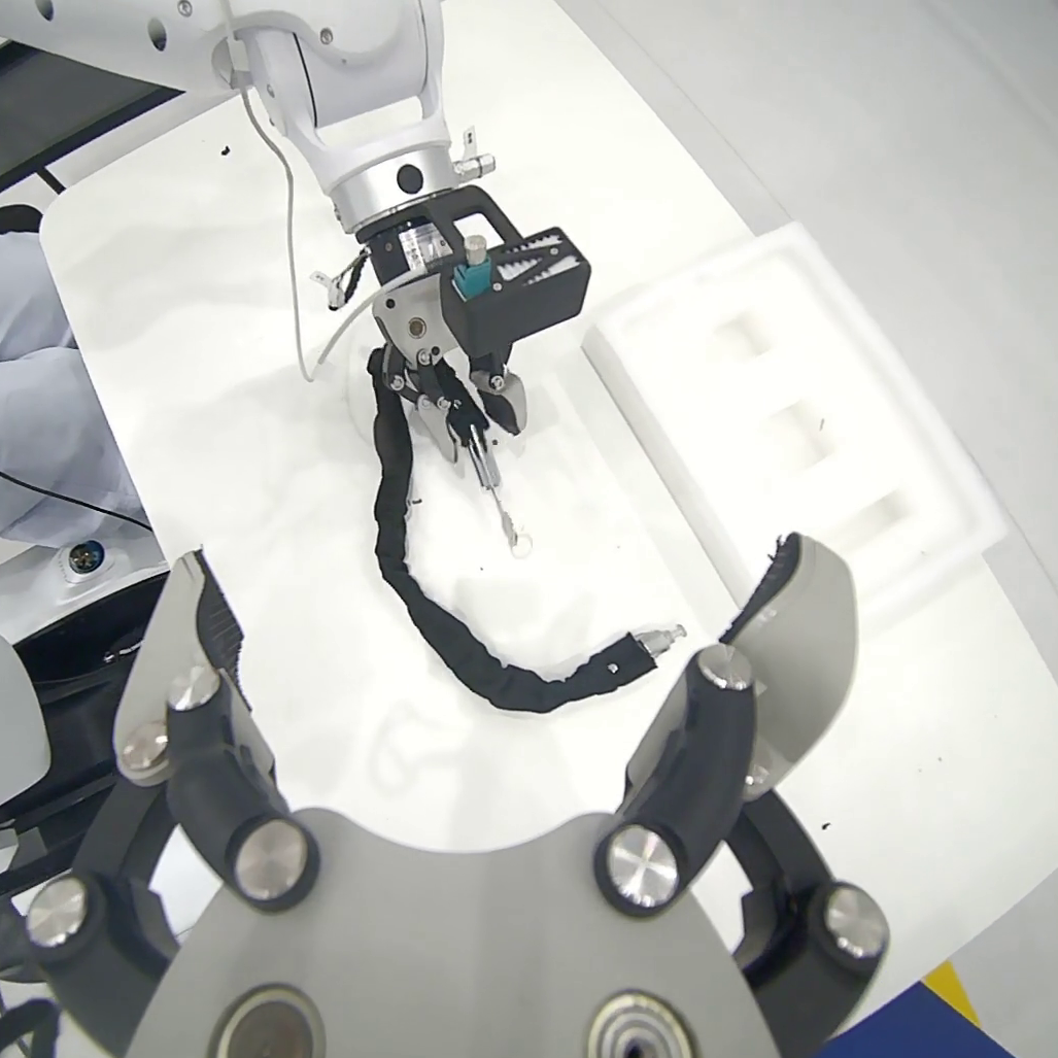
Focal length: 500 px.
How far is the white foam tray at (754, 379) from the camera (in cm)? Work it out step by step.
Physical span: about 31.7 cm
Opposite edges: (690, 268), (905, 614)
Span in pixels = sqrt((905 - 690)^2 + (614 - 268)^2) = 407 px
Distance from the camera = focal length * physical span / span in pixels = 500 * 31.7 / 407 = 38.9 cm
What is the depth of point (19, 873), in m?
0.614
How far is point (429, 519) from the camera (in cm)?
41.1
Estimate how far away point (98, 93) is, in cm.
72.4
